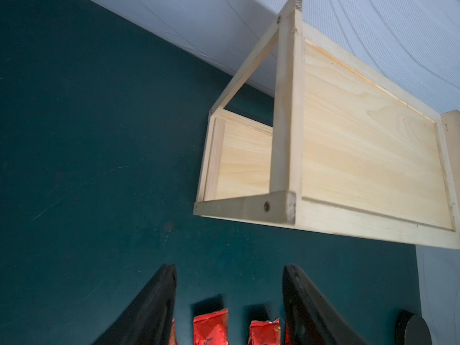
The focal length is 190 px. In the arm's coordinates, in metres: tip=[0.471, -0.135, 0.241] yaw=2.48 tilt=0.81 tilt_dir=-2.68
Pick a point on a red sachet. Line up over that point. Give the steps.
Red sachet: pixel (209, 324)
Spot straight below the gripper: (168, 236)
Offset right in the image ≈ 0.065 m
Offset up in the image ≈ -0.118 m
Image right, in the arm's axes = (cos(yaw), sin(yaw)) = (cos(2.48), sin(2.48)) = (-0.789, 0.614)
Image up, in the arm's axes = (-sin(yaw), cos(yaw)) = (-0.614, -0.789)
Move = offset right * image right + offset up * image up = 0.065 * (-0.789, 0.614) + (-0.118) * (-0.614, -0.789) = (0.021, 0.133) m
New position = tip + move = (0.471, -0.135) + (0.021, 0.133) = (0.492, -0.002) m
Distance to move = sqrt(0.021^2 + 0.133^2) = 0.135 m
Already lined up (within 0.02 m)? 0.135 >= 0.02, so no
